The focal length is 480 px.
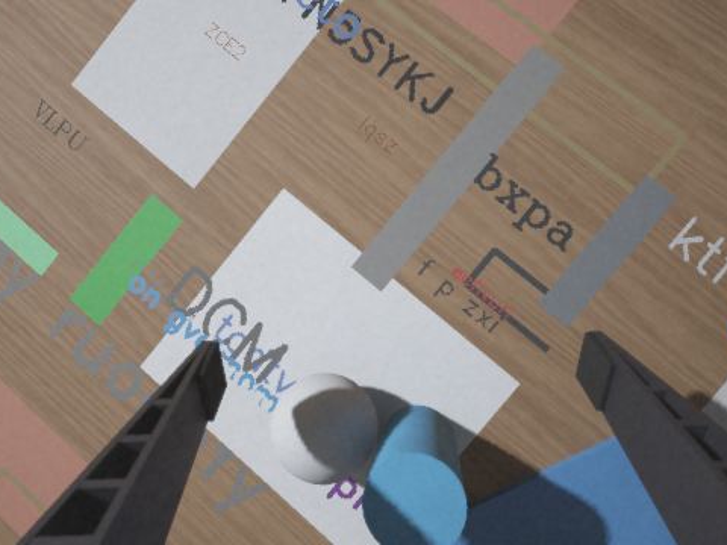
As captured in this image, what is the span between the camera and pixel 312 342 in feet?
0.664

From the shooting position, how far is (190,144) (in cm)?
21.3

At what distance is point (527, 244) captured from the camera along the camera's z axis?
0.192 m

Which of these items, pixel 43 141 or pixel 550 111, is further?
pixel 43 141

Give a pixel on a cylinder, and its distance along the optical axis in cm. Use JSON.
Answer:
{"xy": [415, 482], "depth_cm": 13.8}

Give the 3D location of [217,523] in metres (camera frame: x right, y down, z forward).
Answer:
(-0.062, 0.106, 0.205)

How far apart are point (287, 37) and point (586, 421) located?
202 millimetres

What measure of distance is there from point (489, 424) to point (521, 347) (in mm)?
34

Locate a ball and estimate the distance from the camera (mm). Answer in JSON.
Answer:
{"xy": [323, 429], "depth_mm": 161}

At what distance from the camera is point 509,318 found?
19.2cm

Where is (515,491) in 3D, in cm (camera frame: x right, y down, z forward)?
(5.9, 8.5, 18.5)

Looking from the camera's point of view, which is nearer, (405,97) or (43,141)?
(405,97)

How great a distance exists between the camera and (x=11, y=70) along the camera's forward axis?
8.90 inches

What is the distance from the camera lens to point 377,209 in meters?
0.200

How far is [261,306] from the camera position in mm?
206

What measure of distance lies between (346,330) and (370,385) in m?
0.025

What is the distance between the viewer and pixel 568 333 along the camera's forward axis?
0.188m

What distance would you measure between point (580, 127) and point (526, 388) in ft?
0.351
